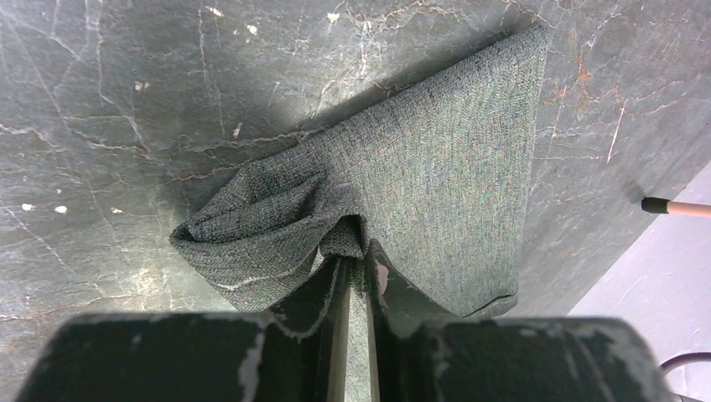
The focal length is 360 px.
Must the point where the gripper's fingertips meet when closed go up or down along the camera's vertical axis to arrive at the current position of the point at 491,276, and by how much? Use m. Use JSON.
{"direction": "down", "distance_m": 0.039}

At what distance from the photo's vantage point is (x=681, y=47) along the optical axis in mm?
253

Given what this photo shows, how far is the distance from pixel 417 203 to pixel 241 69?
0.107 meters

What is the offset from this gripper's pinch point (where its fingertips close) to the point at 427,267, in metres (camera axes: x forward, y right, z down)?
(0.079, 0.044, 0.023)

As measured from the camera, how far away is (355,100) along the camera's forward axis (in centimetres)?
13.7

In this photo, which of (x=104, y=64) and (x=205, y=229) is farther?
(x=205, y=229)

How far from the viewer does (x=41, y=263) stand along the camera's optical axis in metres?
0.112

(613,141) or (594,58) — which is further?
(613,141)

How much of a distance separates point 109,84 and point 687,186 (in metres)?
0.703

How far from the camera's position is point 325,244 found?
0.131m

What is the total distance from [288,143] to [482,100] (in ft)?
0.284

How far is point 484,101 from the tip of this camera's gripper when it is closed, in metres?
0.085

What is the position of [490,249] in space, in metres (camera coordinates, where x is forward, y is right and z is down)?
(0.251, 0.090, 0.033)

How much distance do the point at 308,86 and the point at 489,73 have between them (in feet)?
0.255

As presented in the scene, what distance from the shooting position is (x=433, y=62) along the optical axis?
146 mm

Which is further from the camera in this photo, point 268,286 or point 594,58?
point 594,58

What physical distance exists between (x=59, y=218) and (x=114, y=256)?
2.2 centimetres

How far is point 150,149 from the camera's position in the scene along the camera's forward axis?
0.109 metres

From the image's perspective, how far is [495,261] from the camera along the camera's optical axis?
266 mm

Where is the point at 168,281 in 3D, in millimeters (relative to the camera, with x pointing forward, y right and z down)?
(142, -76, 32)

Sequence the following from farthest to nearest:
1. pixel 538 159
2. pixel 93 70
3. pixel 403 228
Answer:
1. pixel 538 159
2. pixel 403 228
3. pixel 93 70

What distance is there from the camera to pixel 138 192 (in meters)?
0.115

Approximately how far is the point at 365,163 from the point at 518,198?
12.1 centimetres

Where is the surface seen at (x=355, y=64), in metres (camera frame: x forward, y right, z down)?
(0.128, -0.002, -0.049)

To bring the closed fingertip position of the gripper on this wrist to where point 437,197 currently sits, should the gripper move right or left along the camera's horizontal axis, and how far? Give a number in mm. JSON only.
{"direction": "right", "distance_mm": 42}

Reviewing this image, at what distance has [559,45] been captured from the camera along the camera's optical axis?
0.596 feet

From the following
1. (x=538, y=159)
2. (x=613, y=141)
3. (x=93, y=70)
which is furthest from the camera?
(x=613, y=141)
